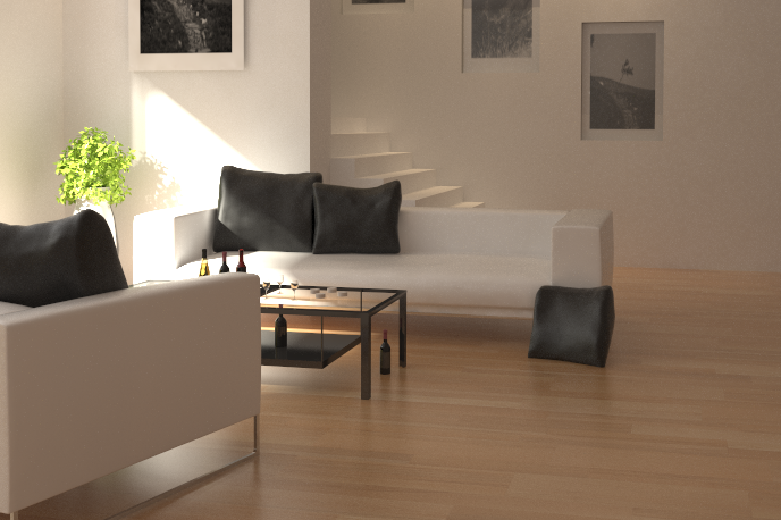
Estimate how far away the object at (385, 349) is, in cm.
542.6
